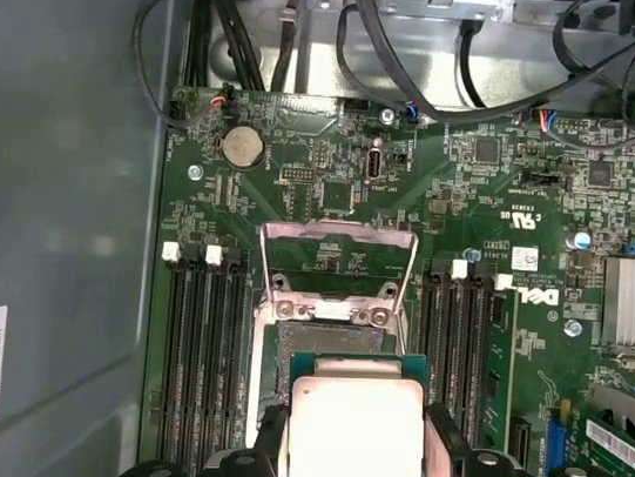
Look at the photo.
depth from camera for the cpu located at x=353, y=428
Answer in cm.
Roughly 14.8 cm.

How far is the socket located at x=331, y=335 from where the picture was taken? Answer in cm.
Approximately 22.8 cm.

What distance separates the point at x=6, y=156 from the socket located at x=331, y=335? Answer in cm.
Close to 15.3 cm.

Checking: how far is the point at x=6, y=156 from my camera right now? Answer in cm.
I'd say 12.5 cm.

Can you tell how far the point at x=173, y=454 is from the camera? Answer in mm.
It's 232 mm away.

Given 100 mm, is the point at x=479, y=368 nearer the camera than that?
no

